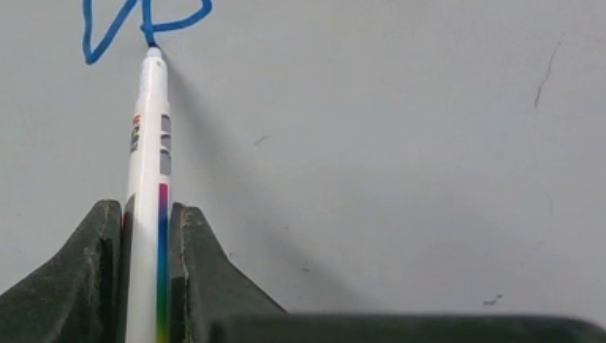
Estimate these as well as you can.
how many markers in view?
There is one marker.
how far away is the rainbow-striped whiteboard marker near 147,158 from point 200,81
It comes to 6.7 cm.
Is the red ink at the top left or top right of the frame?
The ink is blue, not red, and it's at the top left.
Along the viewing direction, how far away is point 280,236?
It's about 24.8 cm away.
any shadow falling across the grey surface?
Yes, a soft dark shadow runs diagonally down the surface.
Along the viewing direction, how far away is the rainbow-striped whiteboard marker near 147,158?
It's 15.2 cm away.
